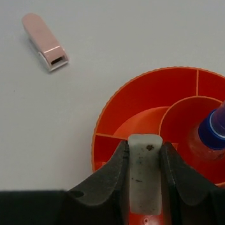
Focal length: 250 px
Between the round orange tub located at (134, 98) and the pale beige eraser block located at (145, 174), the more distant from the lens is the round orange tub.
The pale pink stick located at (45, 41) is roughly 2.5 centimeters across.
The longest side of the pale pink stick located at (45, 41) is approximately 7.1 centimeters.
